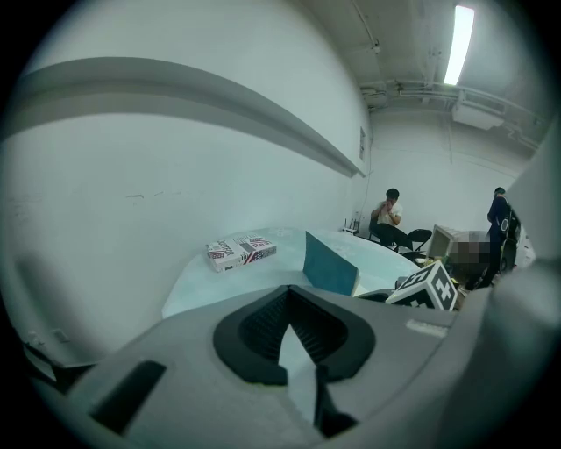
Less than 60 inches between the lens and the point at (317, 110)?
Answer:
yep
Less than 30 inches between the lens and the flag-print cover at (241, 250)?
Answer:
yep
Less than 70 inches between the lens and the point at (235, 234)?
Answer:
yep
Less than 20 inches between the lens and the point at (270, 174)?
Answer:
nope
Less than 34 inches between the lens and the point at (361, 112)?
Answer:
nope
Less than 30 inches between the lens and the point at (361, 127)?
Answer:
nope
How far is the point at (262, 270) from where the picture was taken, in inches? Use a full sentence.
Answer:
The distance between the camera and the point at (262, 270) comes out to 17.3 inches.
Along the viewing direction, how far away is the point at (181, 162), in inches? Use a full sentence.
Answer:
The camera sees the point at (181, 162) at a depth of 18.9 inches.
